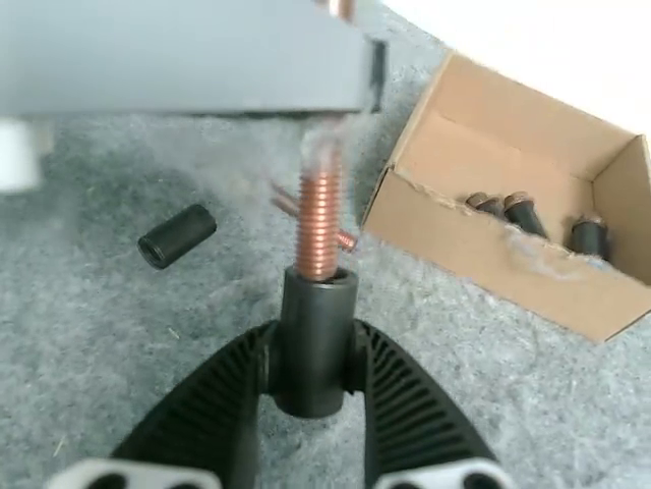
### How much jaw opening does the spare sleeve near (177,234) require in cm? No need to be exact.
A grasp on the spare sleeve near (177,234) requires a jaw opening of about 2 cm.

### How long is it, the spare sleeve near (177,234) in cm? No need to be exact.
The span of the spare sleeve near (177,234) along its longest direction is 4 cm.

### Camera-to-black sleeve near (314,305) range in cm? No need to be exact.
The black sleeve near (314,305) appears at a camera distance of 11 cm.

